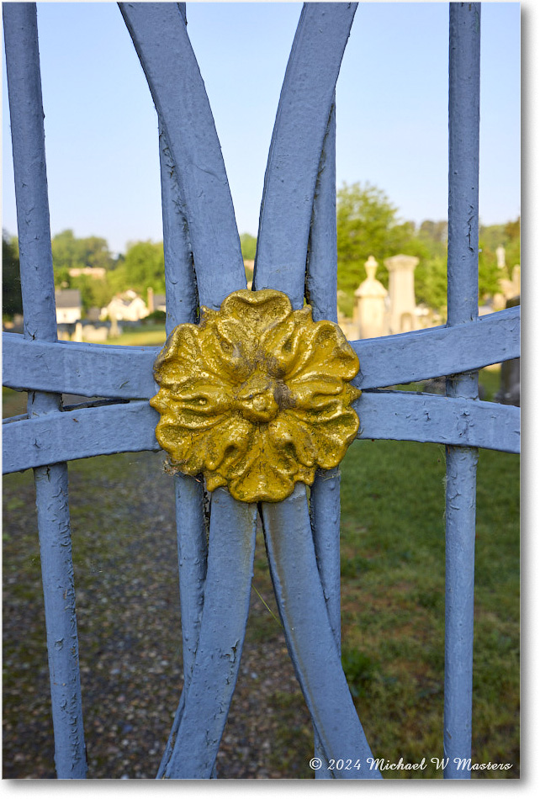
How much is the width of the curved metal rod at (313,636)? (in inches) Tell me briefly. 0.9 inches
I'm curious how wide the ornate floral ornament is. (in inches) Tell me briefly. Maybe 4.1 inches.
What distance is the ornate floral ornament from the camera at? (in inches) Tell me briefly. 15.6 inches.
